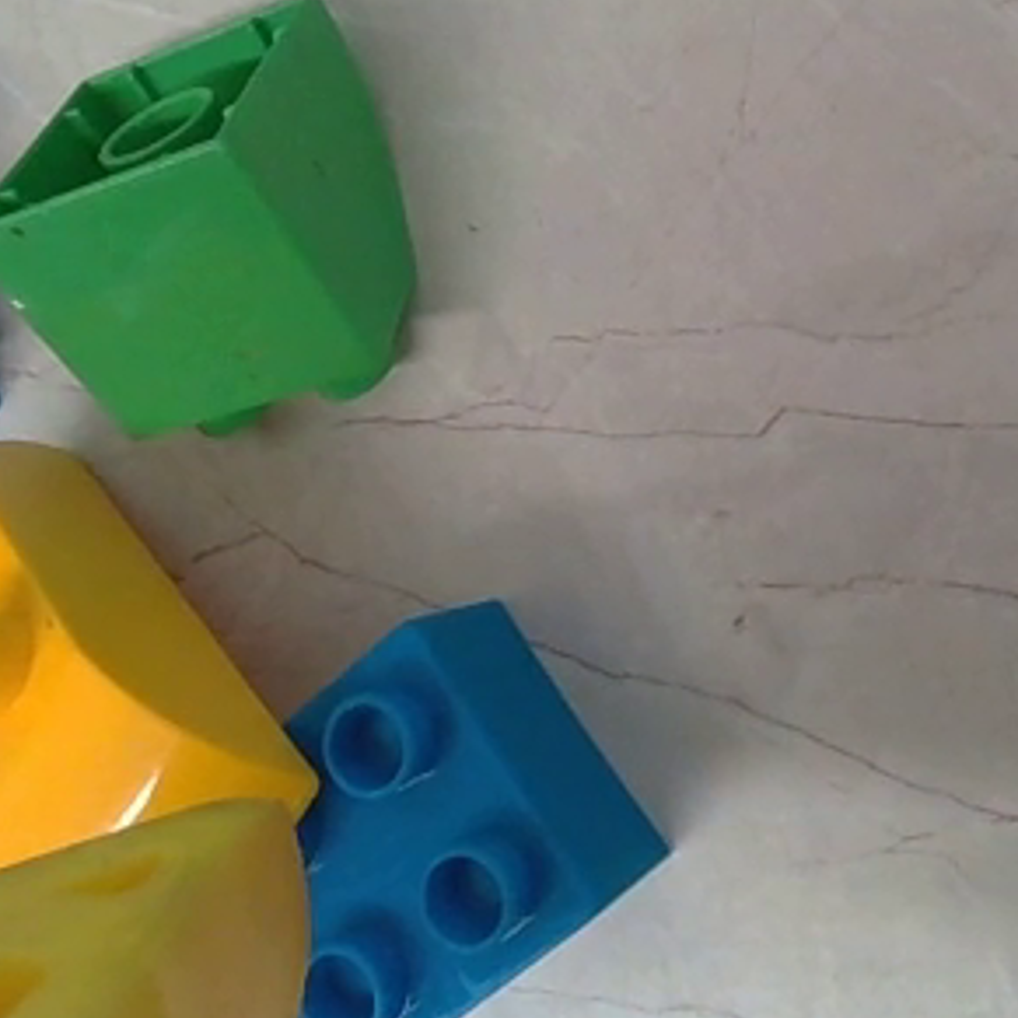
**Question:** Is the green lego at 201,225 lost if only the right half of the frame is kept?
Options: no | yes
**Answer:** yes

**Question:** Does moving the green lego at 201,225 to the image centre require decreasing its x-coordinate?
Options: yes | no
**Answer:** no

